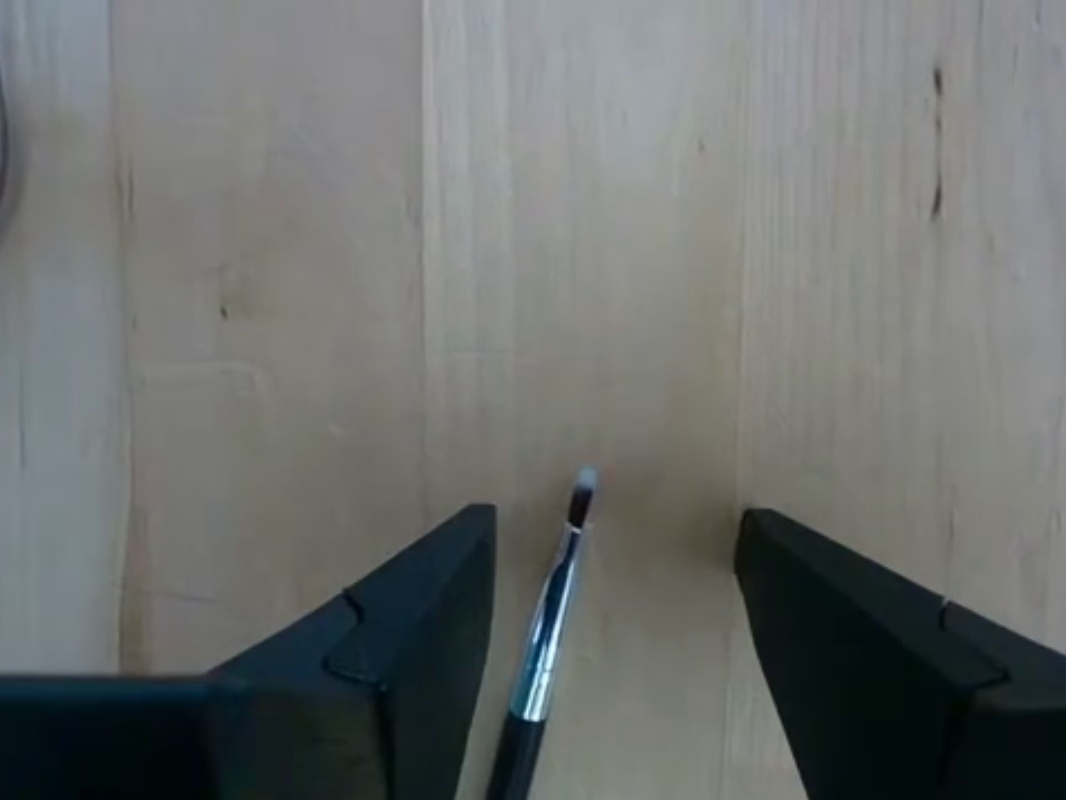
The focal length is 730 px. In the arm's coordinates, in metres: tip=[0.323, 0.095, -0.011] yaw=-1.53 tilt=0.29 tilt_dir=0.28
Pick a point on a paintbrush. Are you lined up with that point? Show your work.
Paintbrush: pixel (549, 628)
Going straight down, the gripper lands at: (617, 535)
Gap right in the picture ≈ -0.011 m
Gap up in the picture ≈ -0.016 m
Picture right, in the arm's axes = (cos(yaw), sin(yaw)) = (cos(-1.53), sin(-1.53)) = (0.041, -0.999)
Picture up, in the arm's axes = (-sin(yaw), cos(yaw)) = (0.999, 0.041)
Move = gap right * picture right + gap up * picture up = -0.011 * (0.041, -0.999) + (-0.016) * (0.999, 0.041) = (-0.016, 0.010) m
Target = tip + move = (0.323, 0.095) + (-0.016, 0.010) = (0.307, 0.105) m
Distance to move = sqrt((-0.016)^2 + 0.010^2) = 0.019 m
Lined up (within 0.02 m)? 0.019 < 0.02, so yes
